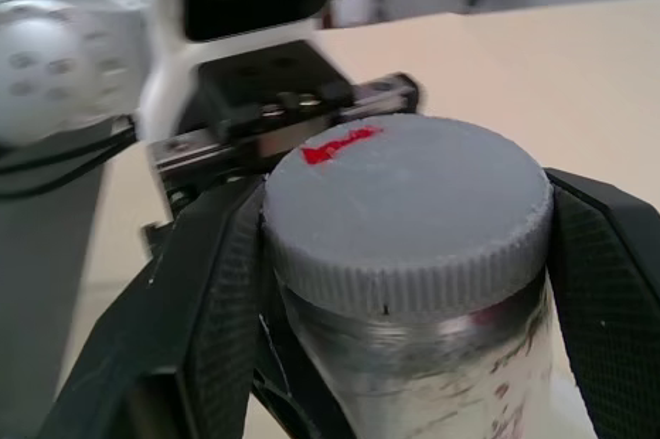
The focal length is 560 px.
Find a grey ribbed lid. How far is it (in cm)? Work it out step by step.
Pixel: (402, 218)
Edges: (265, 217), (550, 217)
Size in pixels = 550 - 265 = 285 px
Actual size ≈ 4.4 cm
Depth = focal length * actual size / size in pixels = 560 * 4.4 / 285 = 8.6 cm
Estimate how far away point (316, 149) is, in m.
0.105
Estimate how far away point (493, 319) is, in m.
0.083
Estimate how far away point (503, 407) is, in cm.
9.2
